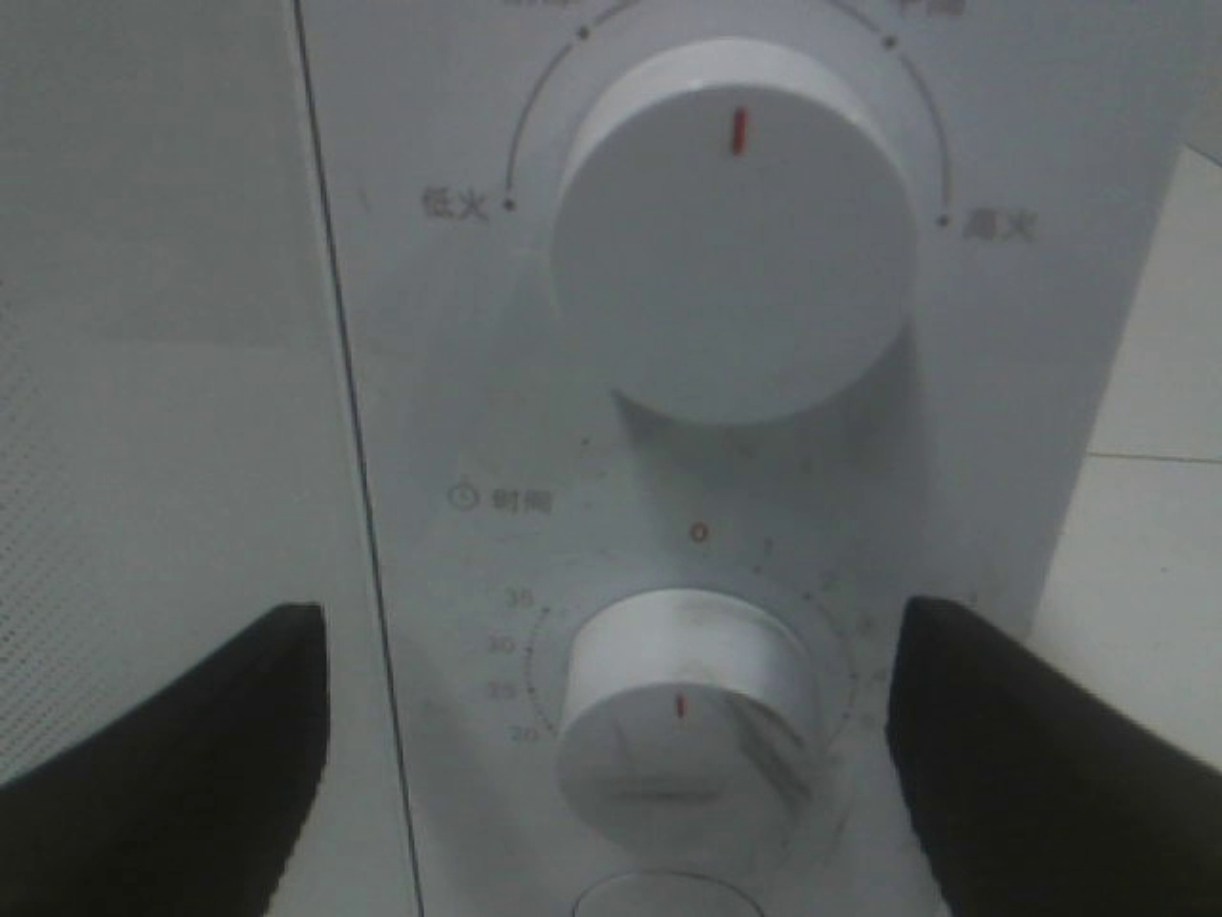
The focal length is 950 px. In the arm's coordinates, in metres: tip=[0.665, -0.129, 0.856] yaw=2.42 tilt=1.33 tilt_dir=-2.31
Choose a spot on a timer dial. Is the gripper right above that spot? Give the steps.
Timer dial: pixel (678, 717)
Going straight down, the gripper lands at: (611, 669)
Offset right in the image ≈ 0.009 m
Offset up in the image ≈ -0.001 m
Image right, in the arm's axes = (cos(yaw), sin(yaw)) = (cos(2.42), sin(2.42)) = (-0.751, 0.661)
Image up, in the arm's axes = (-sin(yaw), cos(yaw)) = (-0.661, -0.751)
Move = offset right × image right + offset up × image up = 0.009 × (-0.751, 0.661) + (-0.001) × (-0.661, -0.751) = (-0.006, 0.007) m
Goal = tip + move = (0.665, -0.129) + (-0.006, 0.007) = (0.659, -0.122) m
Length of the move = √((-0.006)² + 0.007²) = 0.009 m
Lined up (within 0.02 m)? 0.009 < 0.02, so yes
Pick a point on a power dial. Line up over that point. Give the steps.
Power dial: pixel (736, 251)
Going straight down, the gripper lands at: (611, 669)
Offset right in the image ≈ 0.008 m
Offset up in the image ≈ 0.003 m
Image right, in the arm's axes = (cos(yaw), sin(yaw)) = (cos(2.42), sin(2.42)) = (-0.751, 0.661)
Image up, in the arm's axes = (-sin(yaw), cos(yaw)) = (-0.661, -0.751)
Move = offset right × image right + offset up × image up = 0.008 × (-0.751, 0.661) + 0.003 × (-0.661, -0.751) = (-0.008, 0.003) m
Goal = tip + move = (0.665, -0.129) + (-0.008, 0.003) = (0.657, -0.126) m
Length of the move = √((-0.008)² + 0.003²) = 0.009 m
Lined up before the move (within 0.02 m)? 0.009 < 0.02, so yes
